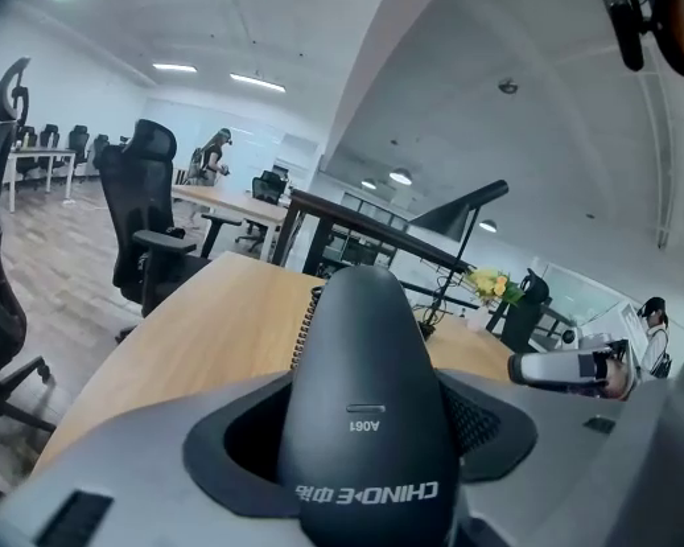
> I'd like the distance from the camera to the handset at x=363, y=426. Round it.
Roughly 7 centimeters from the viewpoint.
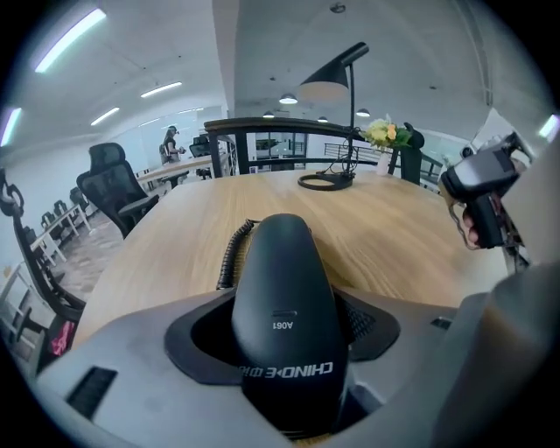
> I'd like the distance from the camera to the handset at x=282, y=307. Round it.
Roughly 8 centimeters from the viewpoint.
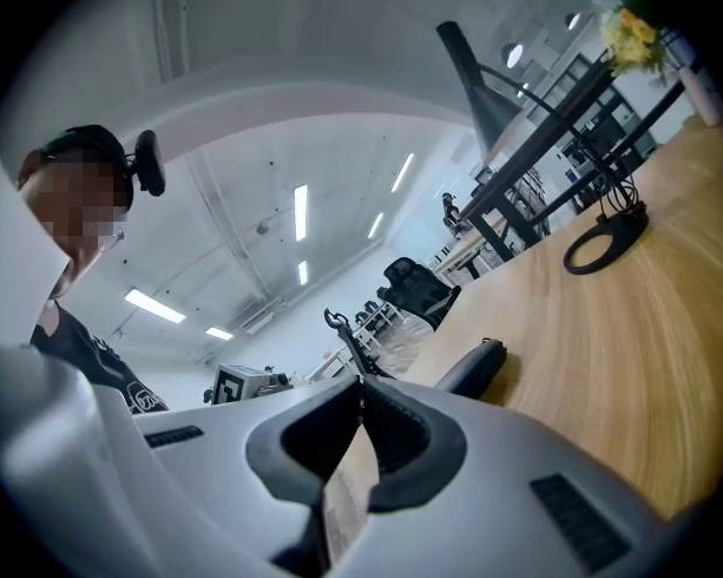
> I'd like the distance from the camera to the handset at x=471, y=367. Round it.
Roughly 24 centimeters from the viewpoint.
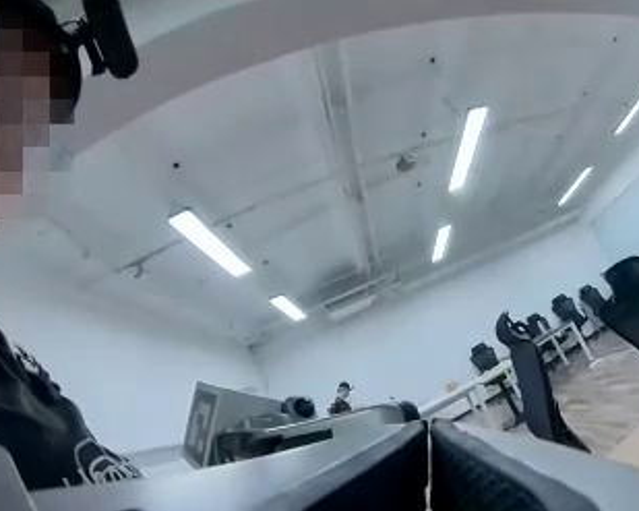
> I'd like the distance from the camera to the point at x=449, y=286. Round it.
Roughly 517 centimeters from the viewpoint.
